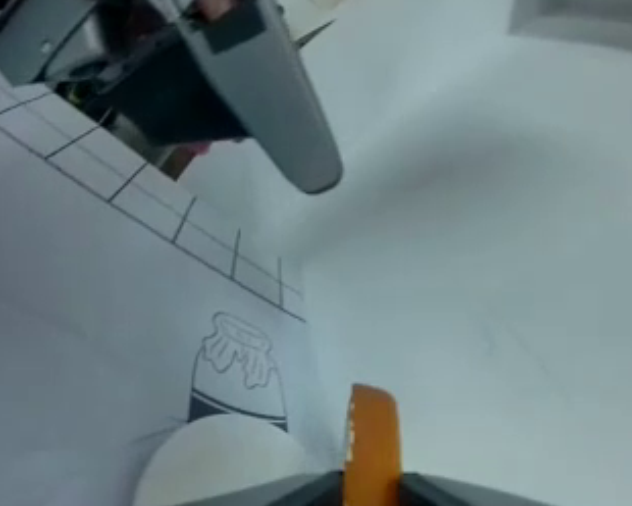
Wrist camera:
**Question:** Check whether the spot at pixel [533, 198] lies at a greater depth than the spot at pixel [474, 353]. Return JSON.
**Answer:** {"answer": true}

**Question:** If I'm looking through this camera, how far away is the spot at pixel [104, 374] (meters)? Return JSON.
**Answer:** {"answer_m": 0.165}

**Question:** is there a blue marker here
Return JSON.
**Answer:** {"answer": false}

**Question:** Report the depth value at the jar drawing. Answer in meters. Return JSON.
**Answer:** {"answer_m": 0.259}

